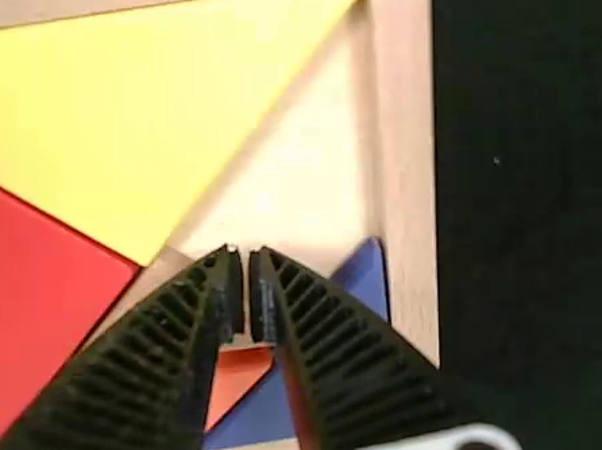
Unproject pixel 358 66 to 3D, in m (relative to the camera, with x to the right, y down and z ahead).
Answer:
(0.012, -0.032, 0.124)

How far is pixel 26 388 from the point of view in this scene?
139 millimetres

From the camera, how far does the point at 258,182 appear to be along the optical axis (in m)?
0.13

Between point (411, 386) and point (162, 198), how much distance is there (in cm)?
6.2

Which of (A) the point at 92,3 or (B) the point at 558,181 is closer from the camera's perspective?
(A) the point at 92,3

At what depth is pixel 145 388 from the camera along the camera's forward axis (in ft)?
0.30

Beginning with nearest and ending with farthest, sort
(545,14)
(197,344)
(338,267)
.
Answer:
1. (197,344)
2. (545,14)
3. (338,267)

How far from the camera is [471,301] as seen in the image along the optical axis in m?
0.16

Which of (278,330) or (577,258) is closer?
(278,330)

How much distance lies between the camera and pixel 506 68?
0.422 feet

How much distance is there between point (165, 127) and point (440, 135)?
5.9 cm

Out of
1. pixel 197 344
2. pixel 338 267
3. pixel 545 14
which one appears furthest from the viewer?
pixel 338 267

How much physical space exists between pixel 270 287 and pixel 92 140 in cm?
4.5

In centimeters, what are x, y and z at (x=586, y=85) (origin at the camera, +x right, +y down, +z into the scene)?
(6.2, -3.0, 13.3)

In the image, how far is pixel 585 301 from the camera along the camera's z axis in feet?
0.53

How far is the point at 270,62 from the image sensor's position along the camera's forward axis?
0.380 ft

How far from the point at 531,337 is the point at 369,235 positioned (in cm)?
5.6

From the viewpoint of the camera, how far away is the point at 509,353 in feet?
0.54

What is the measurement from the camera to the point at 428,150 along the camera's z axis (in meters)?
0.13

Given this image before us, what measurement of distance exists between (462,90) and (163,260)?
74mm

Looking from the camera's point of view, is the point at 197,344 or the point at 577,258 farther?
the point at 577,258

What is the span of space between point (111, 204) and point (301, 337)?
48 millimetres

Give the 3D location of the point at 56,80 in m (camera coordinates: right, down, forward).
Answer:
(-0.045, -0.027, 0.112)
